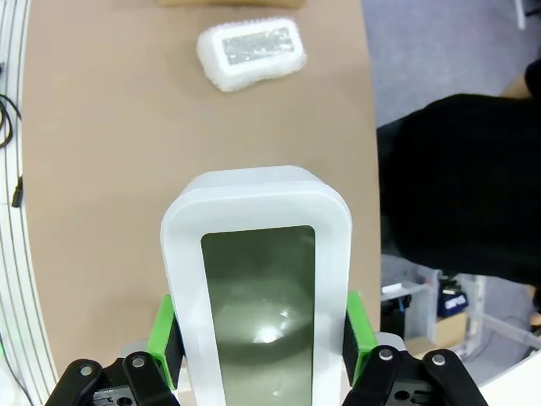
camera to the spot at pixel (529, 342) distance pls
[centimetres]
122.6 cm
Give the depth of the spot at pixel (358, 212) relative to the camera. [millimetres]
601 mm
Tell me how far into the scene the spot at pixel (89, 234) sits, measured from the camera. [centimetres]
51.0 cm
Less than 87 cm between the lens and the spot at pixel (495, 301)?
No
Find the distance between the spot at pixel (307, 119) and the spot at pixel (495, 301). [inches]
76.4 in
